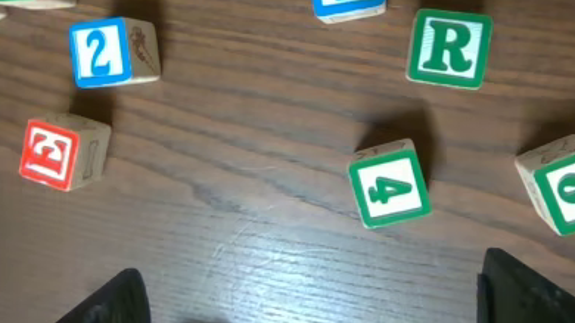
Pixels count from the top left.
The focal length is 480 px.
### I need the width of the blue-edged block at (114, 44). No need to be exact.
approx. 40mm

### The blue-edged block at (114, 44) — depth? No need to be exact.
approx. 222mm

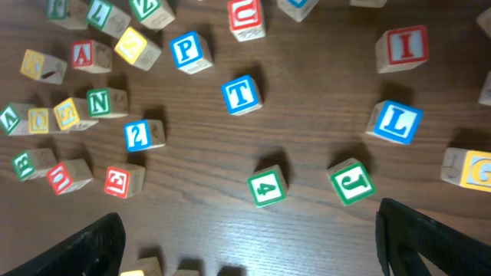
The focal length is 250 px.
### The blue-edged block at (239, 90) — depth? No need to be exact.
approx. 238mm

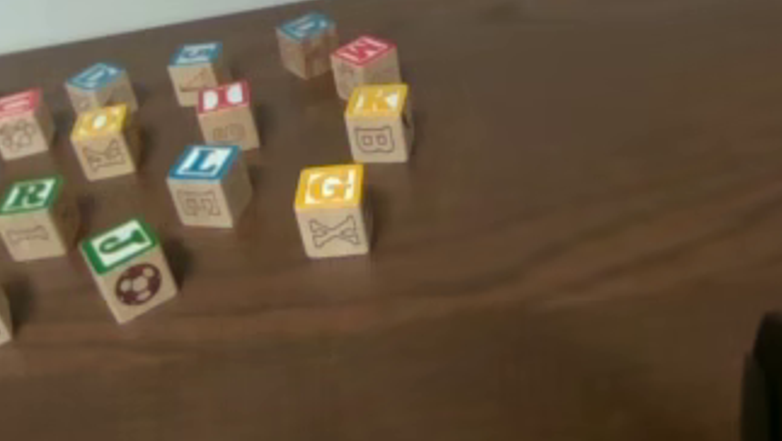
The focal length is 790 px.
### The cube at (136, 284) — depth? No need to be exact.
approx. 347mm

